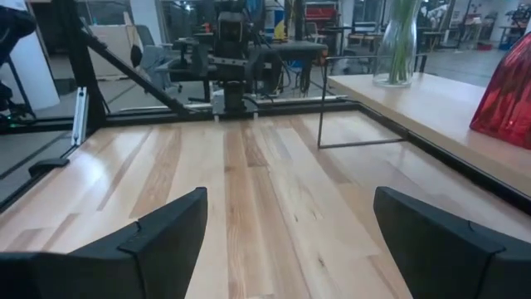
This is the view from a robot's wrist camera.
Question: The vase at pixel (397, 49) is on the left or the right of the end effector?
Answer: right

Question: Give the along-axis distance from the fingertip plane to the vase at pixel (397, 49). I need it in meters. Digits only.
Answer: 0.336

